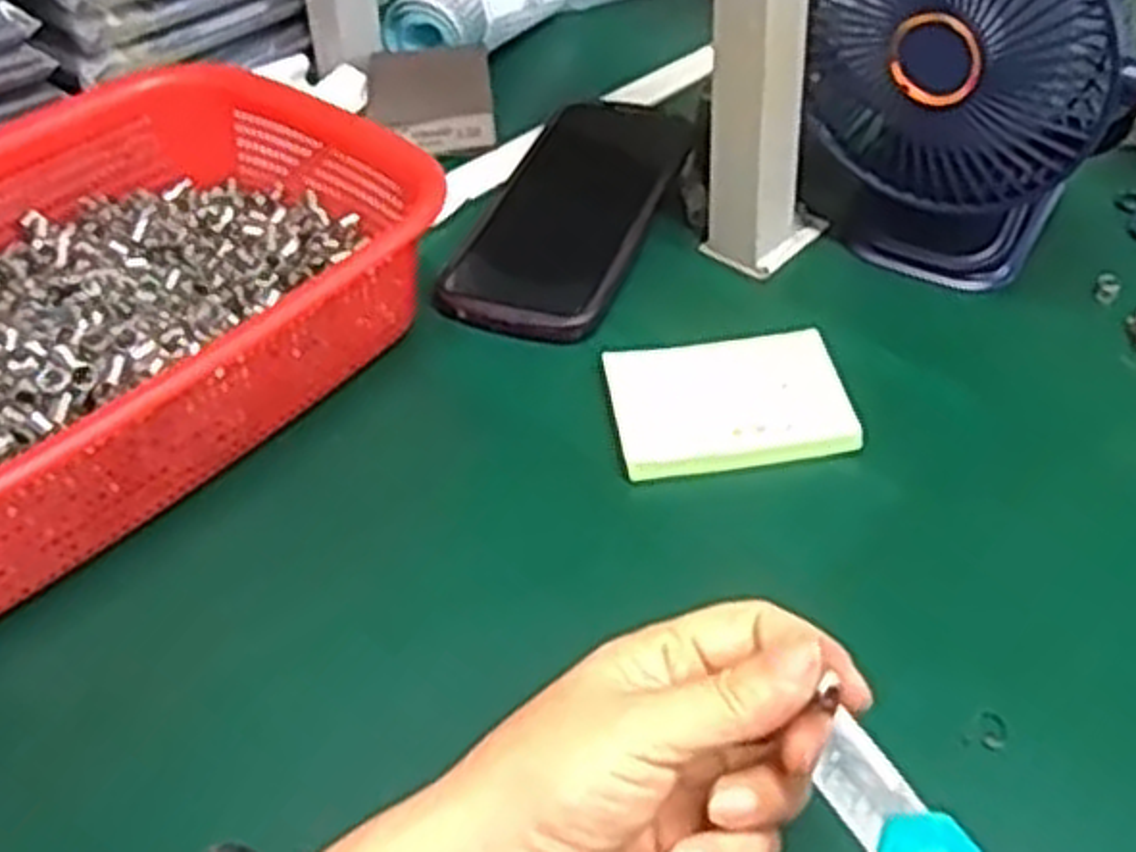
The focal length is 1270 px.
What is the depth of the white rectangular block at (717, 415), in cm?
51.9
